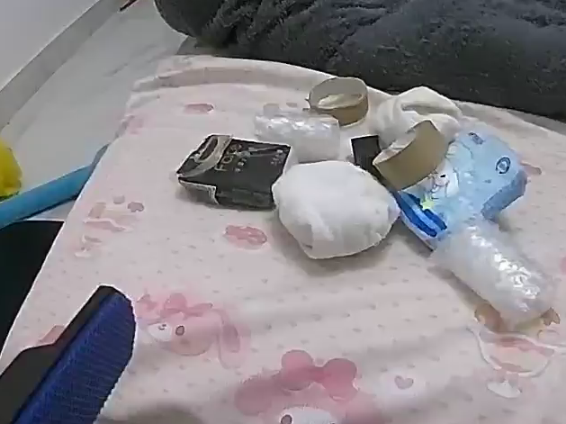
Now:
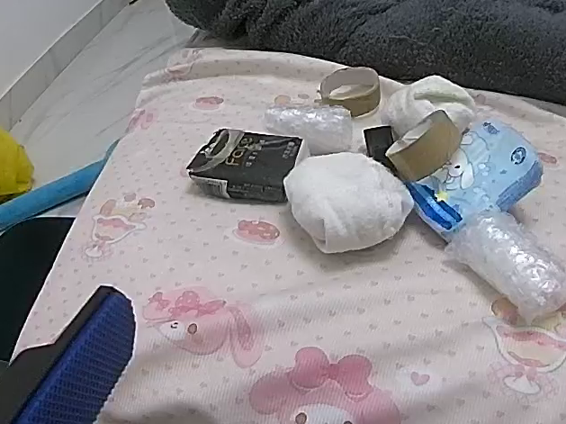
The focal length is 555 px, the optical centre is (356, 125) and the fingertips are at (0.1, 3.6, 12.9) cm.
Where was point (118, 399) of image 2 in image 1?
[112, 399]
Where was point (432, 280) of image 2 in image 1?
[416, 286]
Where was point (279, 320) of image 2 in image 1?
[266, 324]
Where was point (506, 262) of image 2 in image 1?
[490, 269]
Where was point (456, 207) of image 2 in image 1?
[441, 215]
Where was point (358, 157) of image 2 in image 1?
[345, 165]
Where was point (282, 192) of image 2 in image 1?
[269, 198]
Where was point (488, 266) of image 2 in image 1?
[472, 273]
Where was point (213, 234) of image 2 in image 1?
[201, 238]
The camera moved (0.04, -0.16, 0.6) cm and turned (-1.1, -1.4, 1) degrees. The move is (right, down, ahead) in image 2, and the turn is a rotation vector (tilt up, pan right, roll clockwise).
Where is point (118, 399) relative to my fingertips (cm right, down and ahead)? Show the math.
In image 1: (112, 399)
Lens distortion: too large to triangulate
Depth ≈ 24.9 cm
Right of the camera ≈ -12.6 cm
Down from the camera ≈ 14.6 cm
From the fingertips = (right, down, depth) - fingertips = (-12.6, 14.6, 24.9) - (0.1, 3.6, 12.9) = (-12.7, 11.0, 12.0) cm
Between the fingers? no
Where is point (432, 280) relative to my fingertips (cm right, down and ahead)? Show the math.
In image 1: (416, 286)
Lens distortion: small
With the camera's turn undone = (416, 286) rotated by (1.1, 1.4, -1) degrees = (432, 274)
Disparity in y = 274 - 280 = -6 px, too small to triangulate
Depth ≈ 29.2 cm
Right of the camera ≈ 4.2 cm
Down from the camera ≈ 8.4 cm
From the fingertips = (right, down, depth) - fingertips = (4.2, 8.4, 29.2) - (0.1, 3.6, 12.9) = (4.1, 4.8, 16.3) cm
Between the fingers? no
